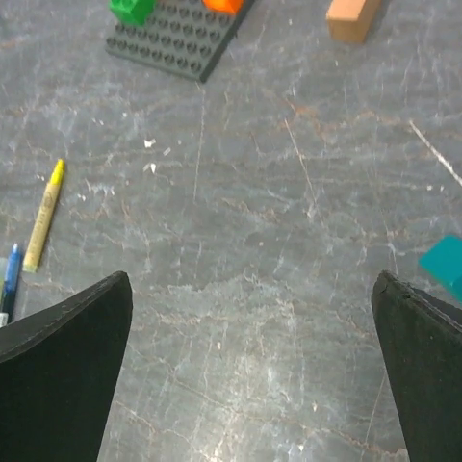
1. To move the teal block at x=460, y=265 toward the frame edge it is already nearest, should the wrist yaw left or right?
left
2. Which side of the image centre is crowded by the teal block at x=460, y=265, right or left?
right
